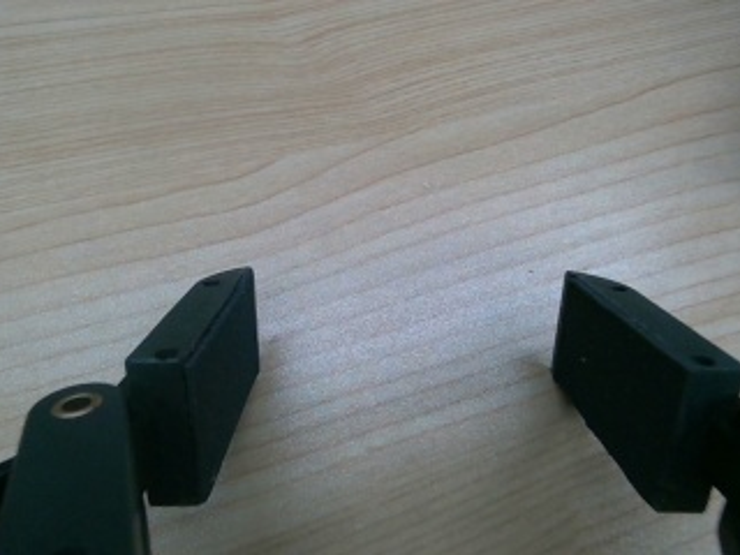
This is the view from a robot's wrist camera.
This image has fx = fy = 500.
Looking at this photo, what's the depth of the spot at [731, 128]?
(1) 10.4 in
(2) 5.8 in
2
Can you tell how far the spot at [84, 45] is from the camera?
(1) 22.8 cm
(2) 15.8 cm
2
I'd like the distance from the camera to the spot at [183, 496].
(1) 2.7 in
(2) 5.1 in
1
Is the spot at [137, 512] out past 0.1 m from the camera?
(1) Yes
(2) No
2
